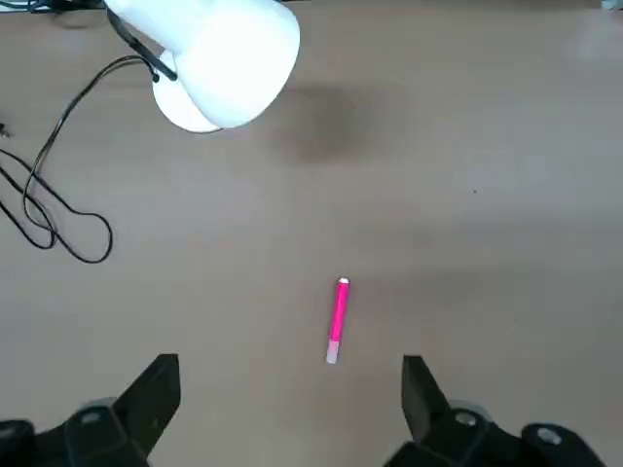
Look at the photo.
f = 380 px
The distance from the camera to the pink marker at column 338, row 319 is 0.576 meters.
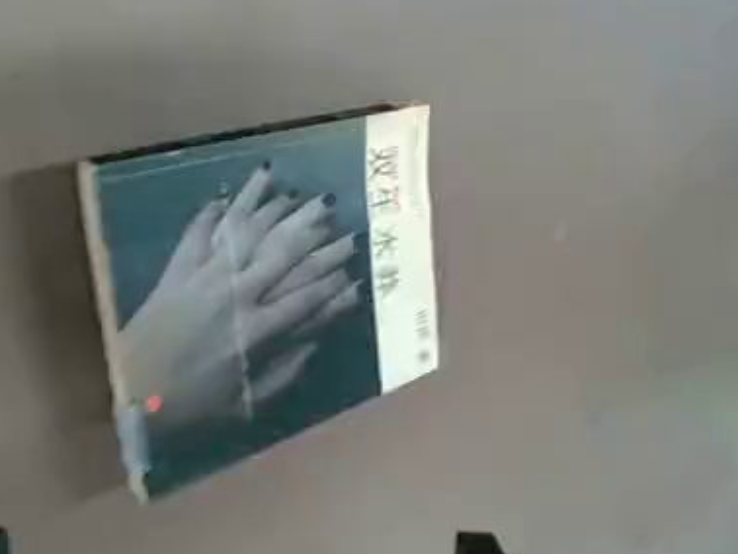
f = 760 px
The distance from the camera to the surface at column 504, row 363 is 0.556 meters.
